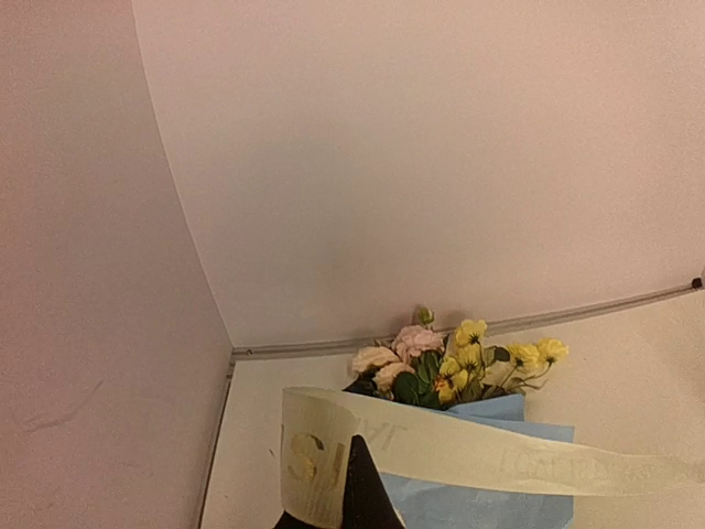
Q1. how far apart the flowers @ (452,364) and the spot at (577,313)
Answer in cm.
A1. Straight line: 33.2 centimeters.

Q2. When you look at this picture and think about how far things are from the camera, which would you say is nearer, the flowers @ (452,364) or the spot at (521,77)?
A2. The spot at (521,77) is closer to the camera.

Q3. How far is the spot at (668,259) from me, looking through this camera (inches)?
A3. It's about 24.4 inches away.

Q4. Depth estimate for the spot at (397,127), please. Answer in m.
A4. The depth is 0.483 meters.

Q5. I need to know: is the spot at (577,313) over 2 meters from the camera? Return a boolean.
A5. False

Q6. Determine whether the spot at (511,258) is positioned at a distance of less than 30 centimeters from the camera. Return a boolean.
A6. False

